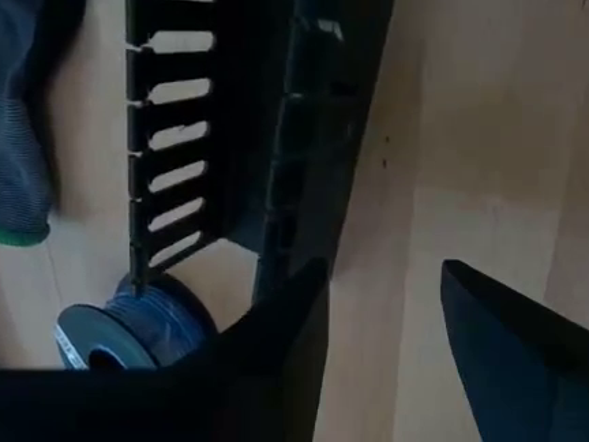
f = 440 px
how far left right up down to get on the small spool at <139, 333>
Left 96 millimeters; down 56 millimeters.
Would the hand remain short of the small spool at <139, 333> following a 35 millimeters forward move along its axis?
Yes.
